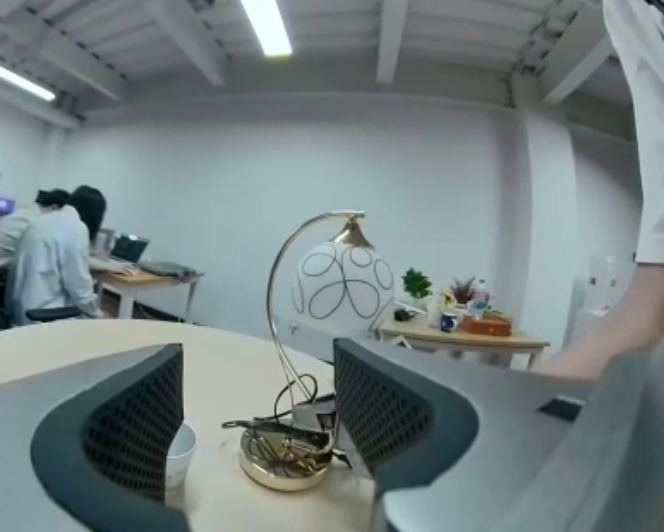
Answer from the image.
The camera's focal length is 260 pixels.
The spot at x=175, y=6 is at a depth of 1.12 m.
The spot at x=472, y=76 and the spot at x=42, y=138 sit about 6.15 m from each other.
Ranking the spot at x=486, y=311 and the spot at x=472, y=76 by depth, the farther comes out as the spot at x=472, y=76.
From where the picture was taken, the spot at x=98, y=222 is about 0.96 m away.
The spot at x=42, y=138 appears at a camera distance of 2.14 m.
